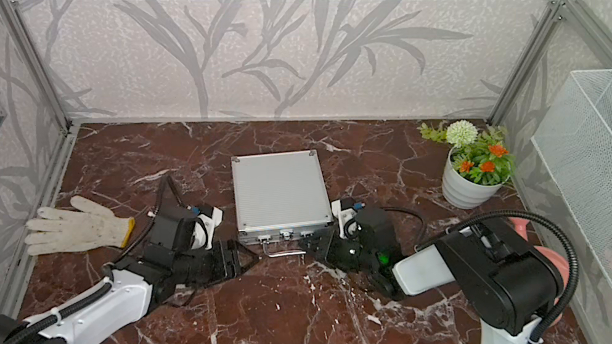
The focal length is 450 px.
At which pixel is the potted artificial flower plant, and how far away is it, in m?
(479, 163), 0.938 m
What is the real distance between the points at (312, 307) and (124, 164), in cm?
58.1
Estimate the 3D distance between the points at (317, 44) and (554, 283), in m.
0.738
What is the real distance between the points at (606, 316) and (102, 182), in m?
1.121
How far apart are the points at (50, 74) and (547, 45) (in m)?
1.196
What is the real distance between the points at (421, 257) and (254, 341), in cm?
37.1
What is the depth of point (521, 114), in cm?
117.5
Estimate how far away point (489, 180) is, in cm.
95.3
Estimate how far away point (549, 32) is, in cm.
102.5
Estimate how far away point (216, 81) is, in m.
1.181
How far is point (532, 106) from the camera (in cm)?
114.0
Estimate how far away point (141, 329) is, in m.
0.878
